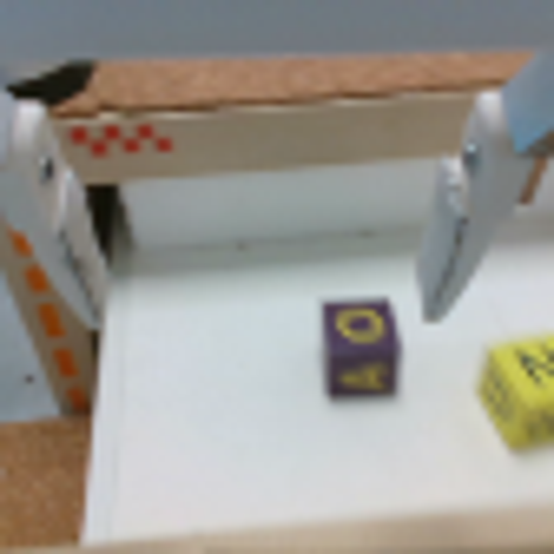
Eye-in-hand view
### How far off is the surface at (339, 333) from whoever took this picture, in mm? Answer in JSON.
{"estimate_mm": 342}

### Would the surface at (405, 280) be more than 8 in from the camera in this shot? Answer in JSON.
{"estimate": true}

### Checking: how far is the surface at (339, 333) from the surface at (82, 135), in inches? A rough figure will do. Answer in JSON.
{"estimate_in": 6}

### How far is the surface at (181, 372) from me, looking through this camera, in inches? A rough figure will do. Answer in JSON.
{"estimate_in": 14}

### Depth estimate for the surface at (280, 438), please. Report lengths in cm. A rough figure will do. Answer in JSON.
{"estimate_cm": 34}

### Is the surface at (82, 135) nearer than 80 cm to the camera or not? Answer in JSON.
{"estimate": true}

